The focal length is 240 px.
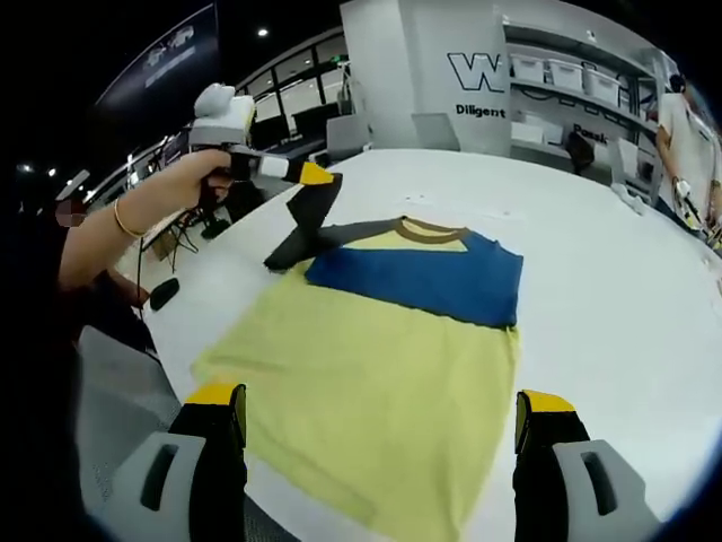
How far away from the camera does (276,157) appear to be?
0.209 metres

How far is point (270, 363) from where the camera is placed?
25.2 centimetres

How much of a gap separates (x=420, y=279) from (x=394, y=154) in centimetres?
86.0

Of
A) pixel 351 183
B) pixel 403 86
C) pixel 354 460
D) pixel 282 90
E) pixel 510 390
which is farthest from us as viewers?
pixel 282 90

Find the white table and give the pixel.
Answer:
(609,294)

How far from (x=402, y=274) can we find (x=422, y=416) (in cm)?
19.1

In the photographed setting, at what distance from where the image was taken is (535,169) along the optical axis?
2.204 ft

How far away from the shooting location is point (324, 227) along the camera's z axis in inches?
18.62

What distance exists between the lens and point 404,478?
0.145m

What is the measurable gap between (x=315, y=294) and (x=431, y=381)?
19.9cm

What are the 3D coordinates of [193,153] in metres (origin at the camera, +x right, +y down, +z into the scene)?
(-0.184, -0.132, 0.163)

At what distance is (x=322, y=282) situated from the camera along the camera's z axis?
34.4 centimetres

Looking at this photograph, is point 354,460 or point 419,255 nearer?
point 354,460

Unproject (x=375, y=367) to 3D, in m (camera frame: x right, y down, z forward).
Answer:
(0.001, 0.087, 0.233)

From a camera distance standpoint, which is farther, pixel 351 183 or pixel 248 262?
pixel 351 183

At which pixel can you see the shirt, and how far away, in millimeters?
(384, 373), 226 millimeters

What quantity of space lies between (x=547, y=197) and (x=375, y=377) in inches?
24.63

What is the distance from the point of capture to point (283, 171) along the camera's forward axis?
22.1 centimetres

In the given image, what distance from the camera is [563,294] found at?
0.254 meters

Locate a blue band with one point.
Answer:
(423, 282)
